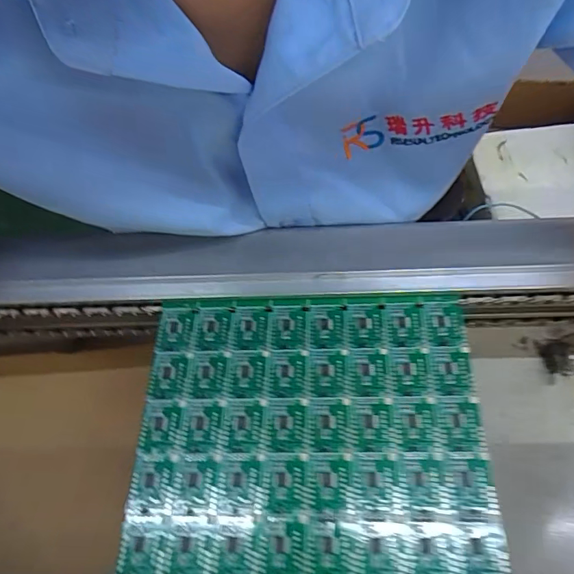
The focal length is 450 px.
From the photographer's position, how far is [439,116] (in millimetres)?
221

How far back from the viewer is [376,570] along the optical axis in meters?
0.191

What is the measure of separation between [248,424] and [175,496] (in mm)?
48

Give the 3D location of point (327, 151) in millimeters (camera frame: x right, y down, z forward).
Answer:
(22, -73, 245)

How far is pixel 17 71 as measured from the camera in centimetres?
20.5

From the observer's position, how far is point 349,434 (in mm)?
222

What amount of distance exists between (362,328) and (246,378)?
7.0 centimetres

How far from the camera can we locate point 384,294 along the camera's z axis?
0.260 m

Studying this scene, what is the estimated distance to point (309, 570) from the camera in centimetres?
19.3

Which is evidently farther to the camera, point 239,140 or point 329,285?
point 329,285

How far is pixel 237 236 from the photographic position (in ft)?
0.922

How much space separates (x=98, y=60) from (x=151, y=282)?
129mm

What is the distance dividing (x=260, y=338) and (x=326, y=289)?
0.159ft

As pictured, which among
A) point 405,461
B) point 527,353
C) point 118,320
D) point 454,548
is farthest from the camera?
point 527,353

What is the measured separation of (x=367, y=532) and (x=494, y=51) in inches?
8.48

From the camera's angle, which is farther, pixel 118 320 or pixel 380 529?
pixel 118 320

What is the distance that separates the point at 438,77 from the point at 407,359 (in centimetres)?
13.9

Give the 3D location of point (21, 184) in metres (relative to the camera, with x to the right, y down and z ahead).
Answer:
(-0.125, -0.048, 0.221)

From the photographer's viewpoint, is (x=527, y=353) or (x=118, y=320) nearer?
(x=118, y=320)

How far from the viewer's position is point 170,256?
0.899 feet

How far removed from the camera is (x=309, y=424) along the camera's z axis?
0.745ft

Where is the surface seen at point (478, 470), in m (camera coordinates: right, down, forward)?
(0.092, 0.088, 0.207)

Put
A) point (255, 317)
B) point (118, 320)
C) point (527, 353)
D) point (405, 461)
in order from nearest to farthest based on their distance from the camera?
1. point (405, 461)
2. point (255, 317)
3. point (118, 320)
4. point (527, 353)
